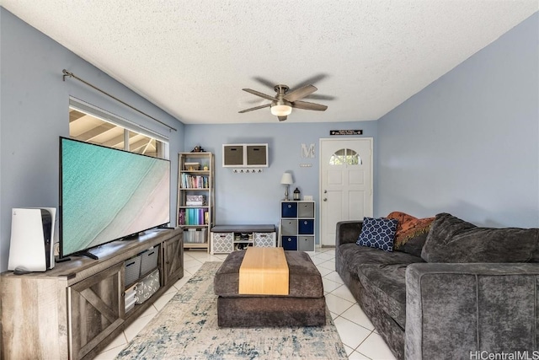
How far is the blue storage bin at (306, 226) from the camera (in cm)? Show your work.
Edge pixels: (298, 226), (314, 226)
Actual span ≈ 29.2 cm
Span in pixels = 314 − 298 = 16 px
Focal length ≈ 220 px
Depth = focal length × actual span / span in pixels = 220 × 29.2 / 16 = 401.5 cm
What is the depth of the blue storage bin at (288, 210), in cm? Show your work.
Edge pixels: (281, 209), (297, 209)
Actual span ≈ 29.5 cm
Span in pixels = 297 − 281 = 16 px
Depth = focal length × actual span / span in pixels = 220 × 29.5 / 16 = 405.6 cm
